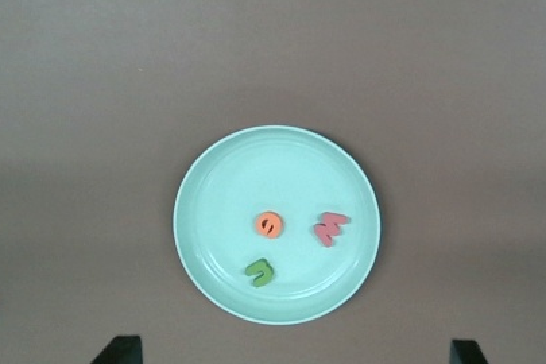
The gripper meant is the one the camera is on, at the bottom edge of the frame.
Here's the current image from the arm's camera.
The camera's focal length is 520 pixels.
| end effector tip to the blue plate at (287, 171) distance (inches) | 14 |
